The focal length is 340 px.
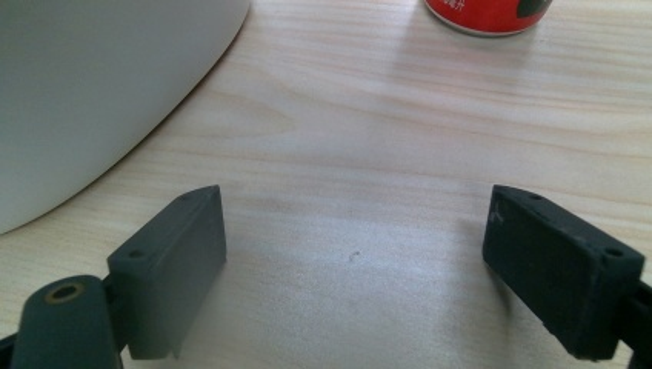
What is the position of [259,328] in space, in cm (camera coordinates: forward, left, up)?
(10.4, 2.1, -4.5)

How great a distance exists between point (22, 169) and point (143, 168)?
3.5 cm

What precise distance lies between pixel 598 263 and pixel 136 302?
3.35 inches

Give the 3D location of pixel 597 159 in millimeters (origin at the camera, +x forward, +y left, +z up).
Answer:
(131, -107, 10)

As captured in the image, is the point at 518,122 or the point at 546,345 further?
the point at 518,122

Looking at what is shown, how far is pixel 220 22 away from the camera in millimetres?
148

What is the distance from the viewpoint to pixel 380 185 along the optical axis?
127 millimetres

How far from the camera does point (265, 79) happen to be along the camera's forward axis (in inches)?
5.87

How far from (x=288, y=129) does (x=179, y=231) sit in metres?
0.075

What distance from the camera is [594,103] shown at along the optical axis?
142mm

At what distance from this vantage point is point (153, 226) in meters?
0.072

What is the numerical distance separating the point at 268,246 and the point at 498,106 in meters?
0.112

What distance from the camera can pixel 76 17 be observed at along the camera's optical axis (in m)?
0.096

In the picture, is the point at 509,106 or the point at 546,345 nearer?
the point at 546,345

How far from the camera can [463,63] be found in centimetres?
15.3

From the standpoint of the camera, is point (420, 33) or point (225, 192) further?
point (420, 33)

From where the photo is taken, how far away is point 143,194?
125mm
